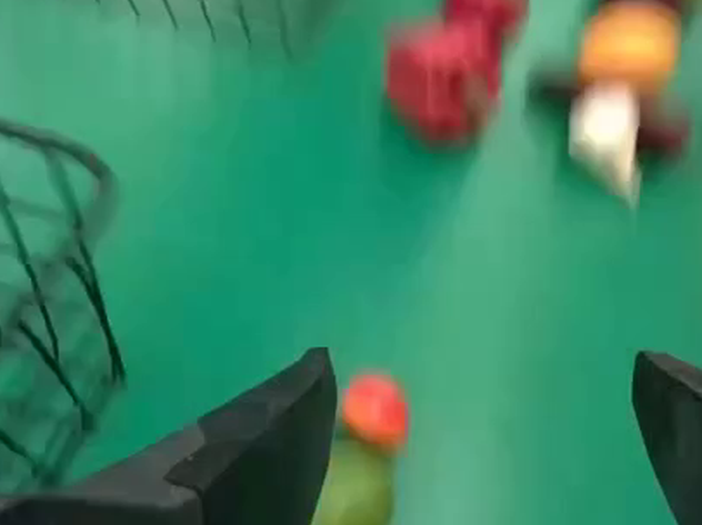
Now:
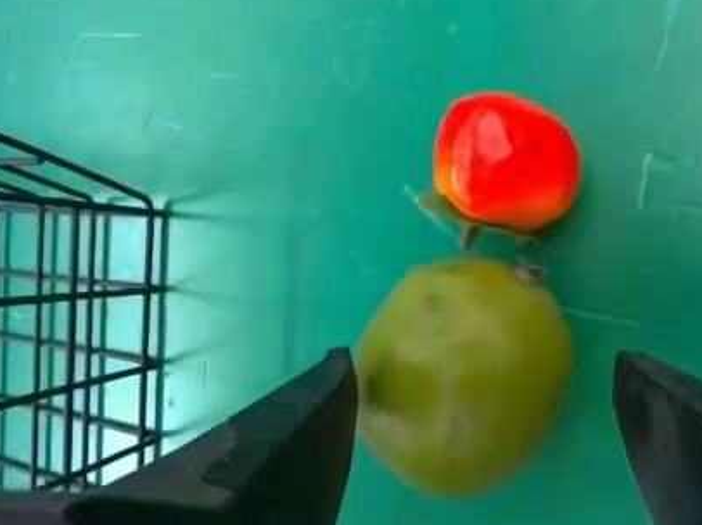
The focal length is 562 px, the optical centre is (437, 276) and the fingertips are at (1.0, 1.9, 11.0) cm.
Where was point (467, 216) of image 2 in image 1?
[361, 438]
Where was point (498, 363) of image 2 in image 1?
[366, 510]
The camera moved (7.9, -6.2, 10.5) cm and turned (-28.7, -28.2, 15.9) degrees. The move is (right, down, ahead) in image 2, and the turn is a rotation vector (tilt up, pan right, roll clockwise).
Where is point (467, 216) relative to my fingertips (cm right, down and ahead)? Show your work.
Same point in image 1: (361, 438)
Lens distortion: small
Corrected for the turn = (361, 438) rotated by (28.7, 28.2, -15.9) degrees = (658, 123)
Disparity in x = 658 - 467 = 191 px
Pixels from centre = 658 - 437 = 221 px
Depth = (focal length * move right - pixels from centre * move ahead) / disparity = (562 * 7.9 - 221 * 10.5) / 191 = (4439.8 - 2320.5) / 191 = 2119.3 / 191 = 11.1 cm
Right of the camera = (x - centre x) * depth / focal length = (467 - 437) * 11.1 / 562 = 0.6 cm
Down from the camera = (y - centre y) * depth / focal length = (216 - 276) * 11.1 / 562 = -1.2 cm
Offset = (right, down, depth) - fingertips = (0.6, -1.2, 11.1) - (1.0, 1.9, 11.0) = (-0.4, -3.1, 0.1) cm
Between the fingers? no
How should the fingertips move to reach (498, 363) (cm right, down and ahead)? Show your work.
Same point in image 1: (366, 510)
Lens distortion: small
Corrected for the turn = (366, 510) rotated by (28.7, 28.2, -15.9) degrees = (679, 190)
Disparity in x = 679 - 498 = 181 px
Pixels from centre = 679 - 437 = 242 px
Depth = (focal length * move right - pixels from centre * move ahead) / disparity = (562 * 7.9 - 242 * 10.5) / 181 = (4439.8 - 2541) / 181 = 1898.8 / 181 = 10.5 cm
Right of the camera = (x - centre x) * depth / focal length = (498 - 437) * 10.5 / 562 = 1.1 cm
Down from the camera = (y - centre y) * depth / focal length = (363 - 276) * 10.5 / 562 = 1.6 cm
Offset = (right, down, depth) - fingertips = (1.1, 1.6, 10.5) - (1.0, 1.9, 11.0) = (0.1, -0.3, -0.5) cm
Between the fingers? yes
